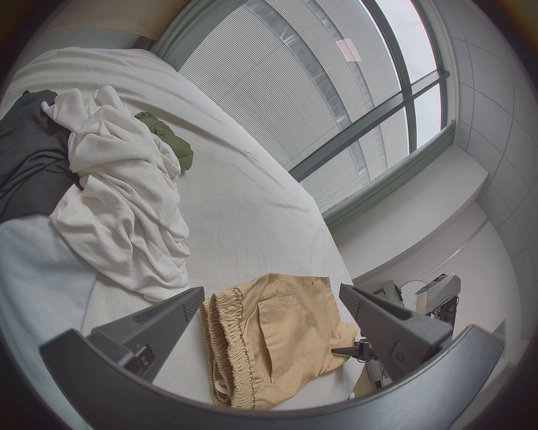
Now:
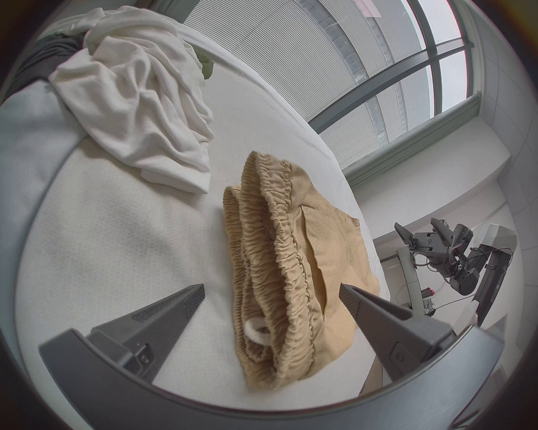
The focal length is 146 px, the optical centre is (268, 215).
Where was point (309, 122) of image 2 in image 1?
[294, 168]
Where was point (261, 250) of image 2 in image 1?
[222, 347]
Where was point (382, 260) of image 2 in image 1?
hidden
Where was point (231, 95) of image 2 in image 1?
[210, 181]
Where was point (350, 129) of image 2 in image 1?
[329, 175]
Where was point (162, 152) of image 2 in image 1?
[155, 284]
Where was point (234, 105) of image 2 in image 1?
[211, 195]
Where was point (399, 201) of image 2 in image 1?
[380, 238]
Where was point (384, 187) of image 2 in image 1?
[365, 226]
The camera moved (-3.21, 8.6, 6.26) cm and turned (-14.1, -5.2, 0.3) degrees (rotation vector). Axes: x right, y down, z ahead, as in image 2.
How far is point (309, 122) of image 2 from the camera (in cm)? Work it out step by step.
Same point in image 1: (294, 168)
Lens distortion: too large to triangulate
Estimated depth ≈ 122.5 cm
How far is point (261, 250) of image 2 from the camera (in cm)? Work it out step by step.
Same point in image 1: (222, 347)
Lens distortion: too large to triangulate
Estimated depth ≈ 8.6 cm
